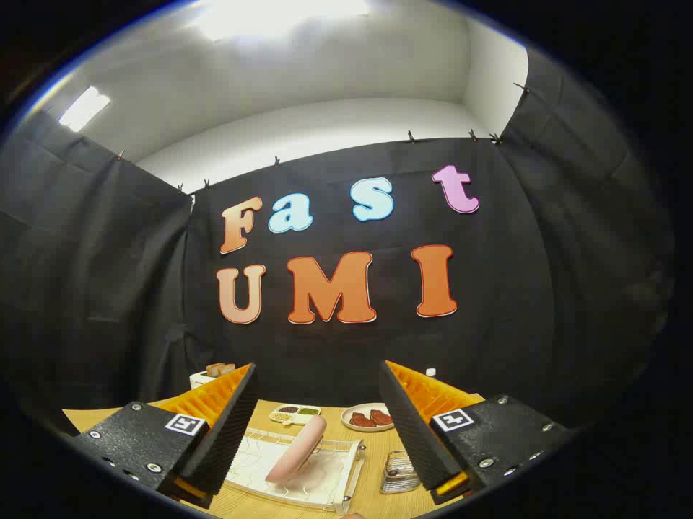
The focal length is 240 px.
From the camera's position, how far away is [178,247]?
1.060 m

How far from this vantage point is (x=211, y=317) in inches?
37.43

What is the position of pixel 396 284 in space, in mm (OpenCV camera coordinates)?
(183, 101, 840)

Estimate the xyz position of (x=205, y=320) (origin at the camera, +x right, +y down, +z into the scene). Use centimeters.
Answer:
(-67.0, 33.5, 95.3)

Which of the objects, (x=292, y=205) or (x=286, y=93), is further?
(x=286, y=93)

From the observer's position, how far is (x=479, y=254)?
814 mm

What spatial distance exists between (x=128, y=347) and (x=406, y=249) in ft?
4.234

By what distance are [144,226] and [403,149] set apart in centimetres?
137.9

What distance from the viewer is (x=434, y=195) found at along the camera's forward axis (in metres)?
0.928

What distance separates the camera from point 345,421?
532 millimetres

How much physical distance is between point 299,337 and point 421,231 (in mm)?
666

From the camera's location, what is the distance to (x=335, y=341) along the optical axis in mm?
815

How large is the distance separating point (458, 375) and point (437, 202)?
77.6cm

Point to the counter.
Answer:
(371, 450)

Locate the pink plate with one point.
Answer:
(297,448)

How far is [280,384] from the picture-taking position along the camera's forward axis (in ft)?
2.597

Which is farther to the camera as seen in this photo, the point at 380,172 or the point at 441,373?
the point at 380,172

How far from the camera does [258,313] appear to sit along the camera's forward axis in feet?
2.983

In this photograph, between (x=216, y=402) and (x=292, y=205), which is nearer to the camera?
(x=216, y=402)

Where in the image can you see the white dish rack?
[346, 480]

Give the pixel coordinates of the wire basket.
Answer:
(398, 472)
